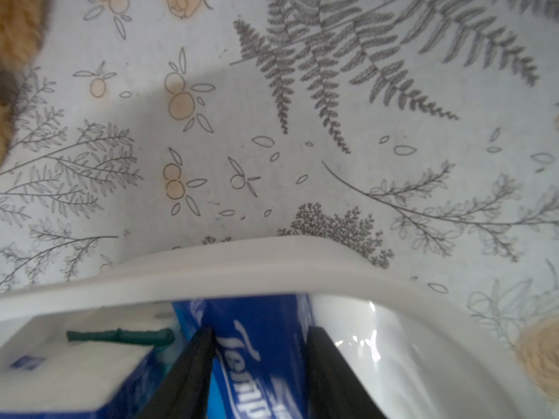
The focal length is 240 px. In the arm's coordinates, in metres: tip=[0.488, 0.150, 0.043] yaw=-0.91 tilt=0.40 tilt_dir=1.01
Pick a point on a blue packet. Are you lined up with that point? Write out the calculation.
Blue packet: at (265, 315)
Spot straight below the gripper: (261, 340)
Error right in the image ≈ 0.003 m
Error up in the image ≈ 0.019 m
Image right, in the arm's axes = (cos(yaw), sin(yaw)) = (cos(-0.91), sin(-0.91)) = (0.614, -0.790)
Image up, in the arm's axes = (-sin(yaw), cos(yaw)) = (0.790, 0.614)
Move = error right · image right + error up · image up = 0.003 · (0.614, -0.790) + 0.019 · (0.790, 0.614) = (0.017, 0.009) m
New position = tip + move = (0.488, 0.150) + (0.017, 0.009) = (0.505, 0.159) m
Length of the move = √(0.017² + 0.009²) = 0.019 m
Lined up (within 0.02 m)? 0.019 < 0.02, so yes
